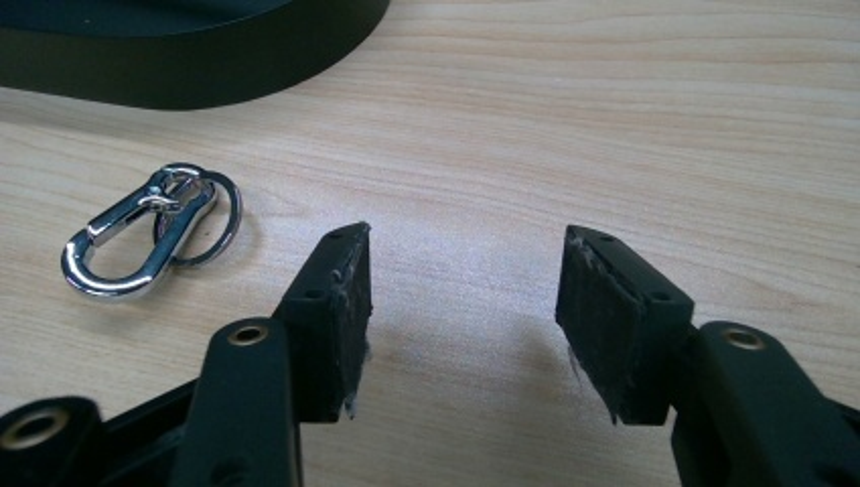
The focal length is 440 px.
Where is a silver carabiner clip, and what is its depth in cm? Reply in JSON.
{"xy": [177, 195], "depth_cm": 13.3}
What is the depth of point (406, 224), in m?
0.134
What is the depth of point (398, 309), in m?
0.121
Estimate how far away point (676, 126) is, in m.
0.152
